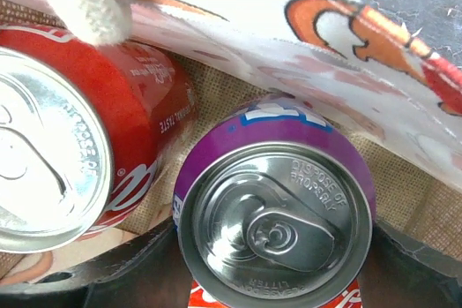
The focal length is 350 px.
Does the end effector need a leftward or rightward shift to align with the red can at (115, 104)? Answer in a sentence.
Compared with the jaws, the red can at (115, 104) is off to the left.
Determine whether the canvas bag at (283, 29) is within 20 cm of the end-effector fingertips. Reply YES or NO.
YES
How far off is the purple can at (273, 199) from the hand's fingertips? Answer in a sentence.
The purple can at (273, 199) sits 5.3 cm from the gripper's fingertips.
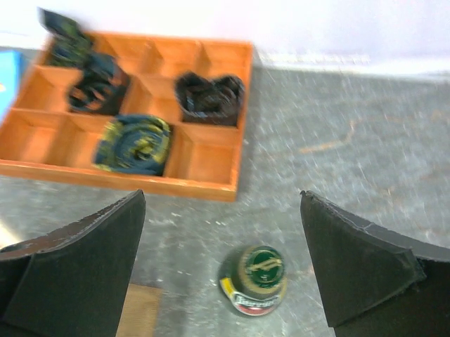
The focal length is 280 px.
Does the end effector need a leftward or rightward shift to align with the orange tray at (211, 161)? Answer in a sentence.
Compared with the jaws, the orange tray is off to the left.
